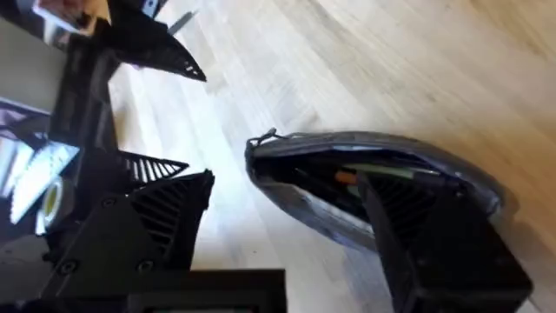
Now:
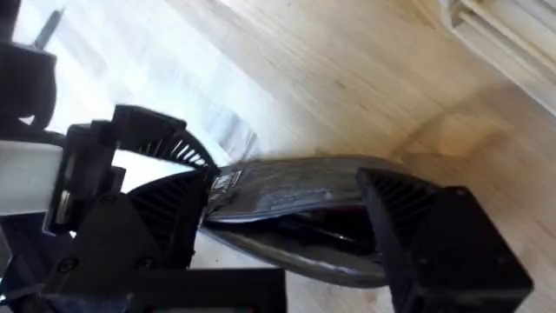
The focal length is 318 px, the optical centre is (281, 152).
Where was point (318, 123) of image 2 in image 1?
[398, 130]
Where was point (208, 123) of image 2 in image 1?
[286, 118]
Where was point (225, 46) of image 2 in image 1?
[325, 54]
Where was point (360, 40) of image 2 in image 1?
[460, 60]
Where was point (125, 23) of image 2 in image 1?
[243, 28]
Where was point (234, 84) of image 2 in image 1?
[324, 86]
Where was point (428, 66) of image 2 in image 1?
[531, 91]
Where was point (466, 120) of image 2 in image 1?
out of view
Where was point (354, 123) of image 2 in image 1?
[436, 135]
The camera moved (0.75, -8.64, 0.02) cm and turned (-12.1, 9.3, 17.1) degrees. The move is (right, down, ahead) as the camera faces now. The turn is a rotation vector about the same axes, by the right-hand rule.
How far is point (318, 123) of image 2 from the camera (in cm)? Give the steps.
Match in image 1: (398, 130)
Lens distortion: small
With the camera's turn undone = (398, 130) rotated by (12.1, -9.3, -17.1) degrees = (325, 37)
Shift in y = 37 − 123 = -86 px
Pixels from centre = 37 − 152 = -115 px
Depth = (focal length × move down − pixels from centre × move ahead) ÷ shift = (318 × (-8.64) − (-115) × 0.02) ÷ (-86) = (-2747.52 − (-2.3)) ÷ (-86) = -2745.22 ÷ (-86) = 31.9 cm
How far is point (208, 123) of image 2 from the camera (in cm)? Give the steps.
Match in image 1: (286, 118)
Lens distortion: small
With the camera's turn undone = (286, 118) rotated by (12.1, -9.3, -17.1) degrees = (212, 55)
Shift in y = 55 − 123 = -68 px
Pixels from centre = 55 − 152 = -97 px
Depth = (focal length × move down − pixels from centre × move ahead) ÷ shift = (318 × (-8.64) − (-97) × 0.02) ÷ (-68) = (-2747.52 − (-1.94)) ÷ (-68) = -2745.58 ÷ (-68) = 40.4 cm
